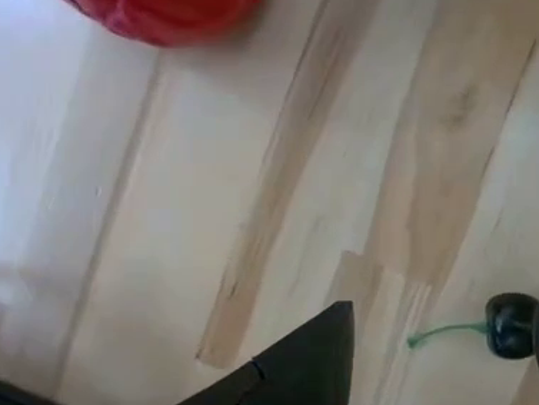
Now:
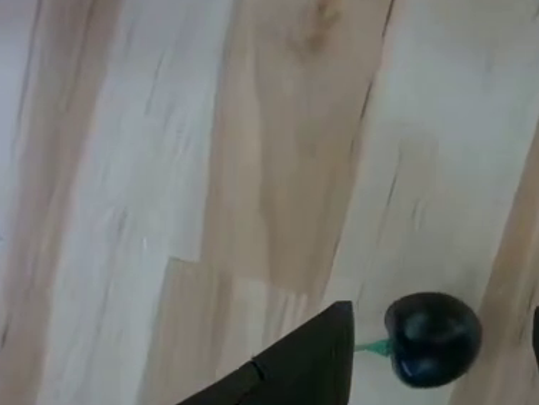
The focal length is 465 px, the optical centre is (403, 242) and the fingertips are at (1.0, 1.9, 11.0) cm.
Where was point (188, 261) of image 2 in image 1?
[355, 254]
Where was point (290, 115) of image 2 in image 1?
[436, 166]
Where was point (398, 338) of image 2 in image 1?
[493, 322]
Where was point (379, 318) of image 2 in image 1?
[482, 307]
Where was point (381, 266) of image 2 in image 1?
[485, 272]
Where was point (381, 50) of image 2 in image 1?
[501, 128]
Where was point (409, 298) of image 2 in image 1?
[503, 295]
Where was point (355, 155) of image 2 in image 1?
[475, 198]
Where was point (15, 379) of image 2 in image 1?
[232, 323]
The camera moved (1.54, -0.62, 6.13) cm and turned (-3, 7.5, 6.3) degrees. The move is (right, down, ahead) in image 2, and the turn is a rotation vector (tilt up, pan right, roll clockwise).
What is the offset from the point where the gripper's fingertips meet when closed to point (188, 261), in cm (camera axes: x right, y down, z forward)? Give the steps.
Match in image 1: (355, 254)
Lens distortion: small
Corrected for the turn = (355, 254) rotated by (3, -7.5, -6.3) degrees = (293, 238)
Shift in x = 293 − 188 = 105 px
Pixels from centre = 293 − 403 = -110 px
Depth = (focal length × move right − pixels from centre × move ahead) ÷ shift = (465 × 1.54 − (-110) × 6.13) ÷ 105 = (716.1 − (-674.3)) ÷ 105 = 1390.4 ÷ 105 = 13.2 cm
Right of the camera = (x − centre x) × depth ÷ focal length = (188 − 403) × 13.2 ÷ 465 = -6.1 cm
Down from the camera = (y − centre y) × depth ÷ focal length = (261 − 242) × 13.2 ÷ 465 = 0.5 cm
Offset = (right, down, depth) − fingertips = (-6.1, 0.5, 13.2) − (1.0, 1.9, 11.0) = (-7.1, -1.4, 2.2) cm
Between the fingers? no
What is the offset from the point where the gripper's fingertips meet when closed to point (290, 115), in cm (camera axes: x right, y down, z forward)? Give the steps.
Match in image 1: (436, 166)
Lens distortion: small
Corrected for the turn = (436, 166) rotated by (3, -7.5, -6.3) degrees = (365, 141)
Shift in x = 365 − 290 = 75 px
Pixels from centre = 365 − 403 = -38 px
Depth = (focal length × move right − pixels from centre × move ahead) ÷ shift = (465 × 1.54 − (-38) × 6.13) ÷ 75 = (716.1 − (-232.94)) ÷ 75 = 949.04 ÷ 75 = 12.7 cm
Right of the camera = (x − centre x) × depth ÷ focal length = (290 − 403) × 12.7 ÷ 465 = -3.1 cm
Down from the camera = (y − centre y) × depth ÷ focal length = (115 − 242) × 12.7 ÷ 465 = -3.5 cm
Offset = (right, down, depth) − fingertips = (-3.1, -3.5, 12.7) − (1.0, 1.9, 11.0) = (-4.1, -5.4, 1.7) cm
Between the fingers? no
